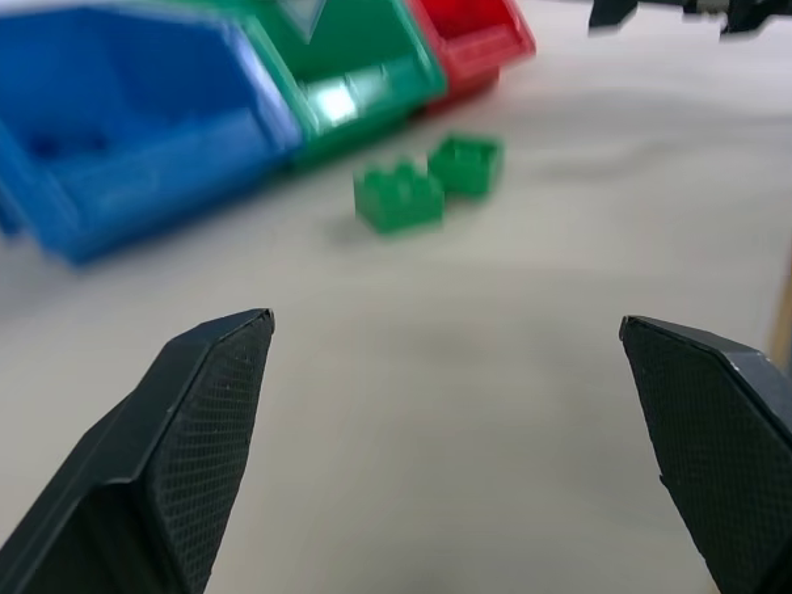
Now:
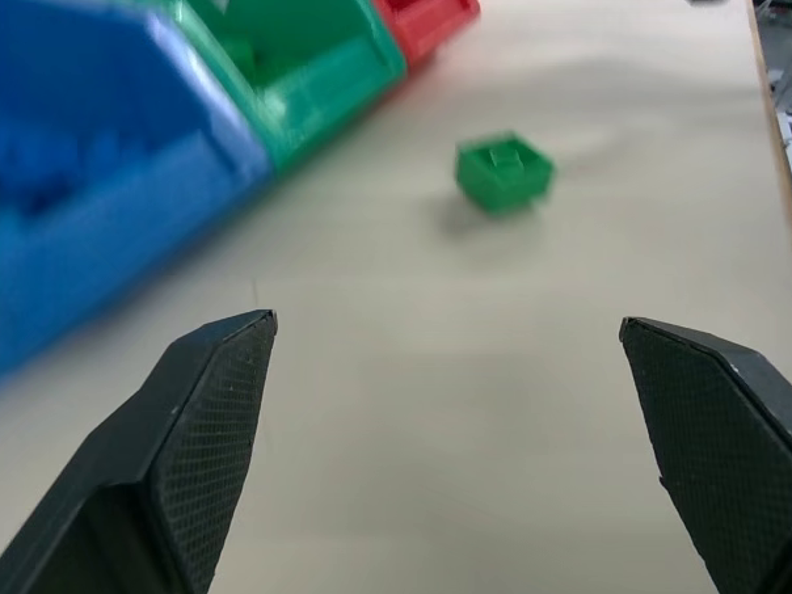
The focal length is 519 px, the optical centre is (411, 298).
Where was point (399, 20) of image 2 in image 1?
[448, 48]
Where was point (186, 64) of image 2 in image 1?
[246, 61]
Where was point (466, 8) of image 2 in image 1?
[519, 44]
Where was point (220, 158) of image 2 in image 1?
[261, 130]
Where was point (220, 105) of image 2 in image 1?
[268, 91]
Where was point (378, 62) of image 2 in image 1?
[420, 77]
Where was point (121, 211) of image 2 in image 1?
[173, 154]
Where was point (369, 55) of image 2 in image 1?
[412, 71]
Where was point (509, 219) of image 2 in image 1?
[508, 203]
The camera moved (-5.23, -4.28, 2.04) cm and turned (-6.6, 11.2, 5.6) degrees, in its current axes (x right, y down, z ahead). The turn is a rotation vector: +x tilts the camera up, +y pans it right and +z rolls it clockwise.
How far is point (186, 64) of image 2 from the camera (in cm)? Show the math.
In image 1: (246, 61)
Lens distortion: small
With the camera's turn undone = (246, 61) rotated by (6.6, -11.2, -5.6) degrees = (79, -17)
Disparity in x = 79 - 186 = -107 px
Pixels from centre = 79 - 411 = -332 px
Depth = (focal length · move right - pixels from centre · move ahead) / disparity = (519 · (-5.23) - (-332) · 2.04) / (-107) = (-2714.37 - (-677.28)) / (-107) = -2037.09 / (-107) = 19.0 cm
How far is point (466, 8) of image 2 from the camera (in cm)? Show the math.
In image 1: (519, 44)
Lens distortion: small
With the camera's turn undone = (519, 44) rotated by (6.6, -11.2, -5.6) degrees = (390, -35)
Disparity in x = 390 - 466 = -76 px
Pixels from centre = 390 - 411 = -21 px
Depth = (focal length · move right - pixels from centre · move ahead) / disparity = (519 · (-5.23) - (-21) · 2.04) / (-76) = (-2714.37 - (-42.84)) / (-76) = -2671.53 / (-76) = 35.2 cm
